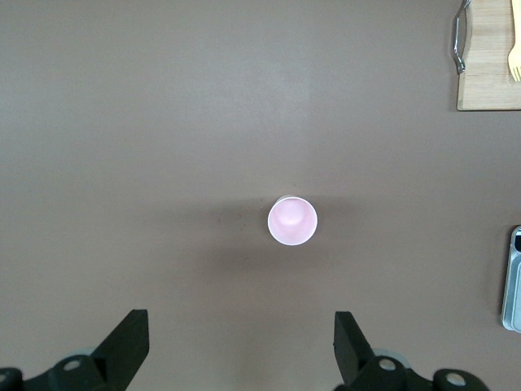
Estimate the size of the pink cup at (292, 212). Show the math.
True size: about 8.5 cm
Endpoints: (292, 195), (292, 244)
Size in the image = 244 - 195 = 49 px
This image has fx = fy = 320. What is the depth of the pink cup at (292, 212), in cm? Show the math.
Depth = focal length * true size / size in the image = 320 * 8.5 / 49 = 55.5 cm
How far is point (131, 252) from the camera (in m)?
0.585
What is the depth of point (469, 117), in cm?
53.0
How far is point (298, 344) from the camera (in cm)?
62.5
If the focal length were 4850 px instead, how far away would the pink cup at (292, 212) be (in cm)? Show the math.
Depth = focal length * true size / size in the image = 4850 * 8.5 / 49 = 841.3 cm
